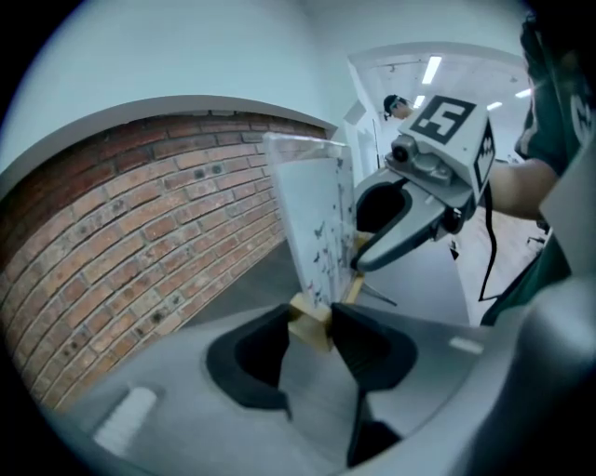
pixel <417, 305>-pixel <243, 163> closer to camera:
pixel <417, 305>
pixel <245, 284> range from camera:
53.2 cm
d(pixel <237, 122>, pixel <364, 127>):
203.9 cm
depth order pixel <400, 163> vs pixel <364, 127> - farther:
pixel <364, 127>
